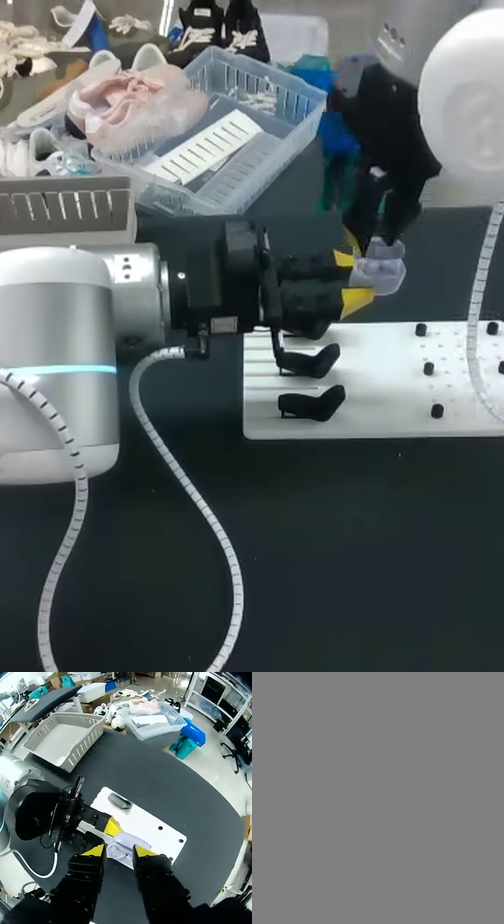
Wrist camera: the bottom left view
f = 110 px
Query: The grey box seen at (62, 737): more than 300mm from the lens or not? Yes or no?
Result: Yes
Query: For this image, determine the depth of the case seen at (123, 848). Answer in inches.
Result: About 4.9in
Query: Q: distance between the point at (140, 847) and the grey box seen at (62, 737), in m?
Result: About 0.535m
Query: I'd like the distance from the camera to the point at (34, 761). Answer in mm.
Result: About 365mm
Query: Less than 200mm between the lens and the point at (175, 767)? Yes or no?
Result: No
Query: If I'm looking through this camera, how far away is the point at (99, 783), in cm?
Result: About 33.3cm
